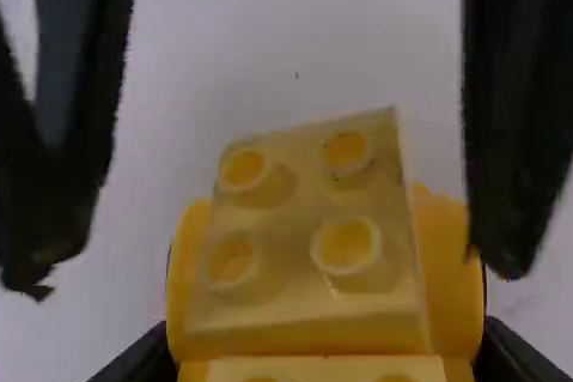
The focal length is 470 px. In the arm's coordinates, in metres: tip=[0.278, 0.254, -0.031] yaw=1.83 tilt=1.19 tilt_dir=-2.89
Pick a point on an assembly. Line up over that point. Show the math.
Assembly: pixel (308, 241)
Where the gripper would land: (333, 345)
Error right in the picture ≈ -0.005 m
Error up in the picture ≈ 0.001 m
Picture right, in the arm's axes = (cos(yaw), sin(yaw)) = (cos(1.83), sin(1.83)) = (-0.256, 0.967)
Picture up, in the arm's axes = (-sin(yaw), cos(yaw)) = (-0.967, -0.256)
Move = error right × picture right + error up × picture up = -0.005 × (-0.256, 0.967) + 0.001 × (-0.967, -0.256) = (0.000, -0.005) m
Target = tip + move = (0.278, 0.254) + (0.000, -0.005) = (0.278, 0.249) m
Distance to move = √(0.000² + (-0.005)²) = 0.005 m
Already lined up (within 0.02 m)? 0.005 < 0.02, so yes
